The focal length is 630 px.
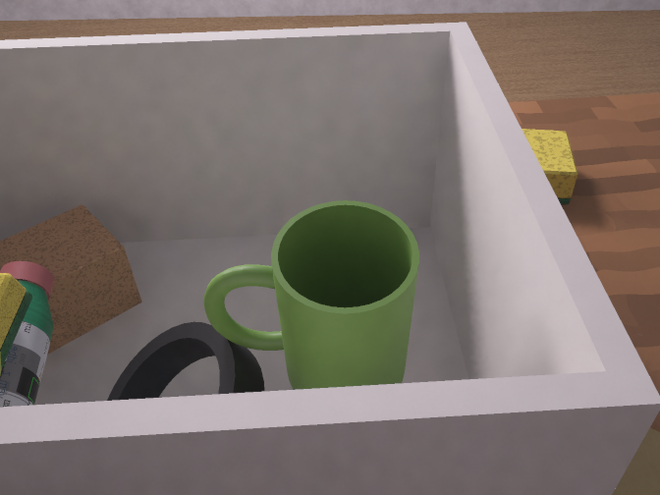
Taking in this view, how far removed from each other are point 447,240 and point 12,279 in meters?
0.279

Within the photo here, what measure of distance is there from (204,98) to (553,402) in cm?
32.1

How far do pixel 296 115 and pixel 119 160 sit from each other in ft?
0.443

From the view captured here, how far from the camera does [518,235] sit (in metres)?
0.292

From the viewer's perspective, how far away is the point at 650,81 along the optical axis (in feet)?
7.698

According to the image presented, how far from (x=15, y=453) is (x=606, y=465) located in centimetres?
19.8

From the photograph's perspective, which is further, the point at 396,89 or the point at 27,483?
the point at 396,89

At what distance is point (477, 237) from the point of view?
366mm

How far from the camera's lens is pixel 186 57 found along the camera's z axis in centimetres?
41.5

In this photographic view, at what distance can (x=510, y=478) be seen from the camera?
225 millimetres

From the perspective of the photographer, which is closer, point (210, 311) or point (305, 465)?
point (305, 465)

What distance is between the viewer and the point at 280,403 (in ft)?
0.663

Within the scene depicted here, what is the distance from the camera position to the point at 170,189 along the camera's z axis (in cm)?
48.4

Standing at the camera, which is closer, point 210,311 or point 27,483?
point 27,483

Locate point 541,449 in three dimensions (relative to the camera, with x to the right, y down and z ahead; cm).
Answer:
(7.2, 6.8, 21.3)

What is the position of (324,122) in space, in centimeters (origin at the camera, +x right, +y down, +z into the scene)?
(-0.4, -9.0, 45.2)

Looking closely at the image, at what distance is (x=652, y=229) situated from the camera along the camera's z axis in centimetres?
51.7
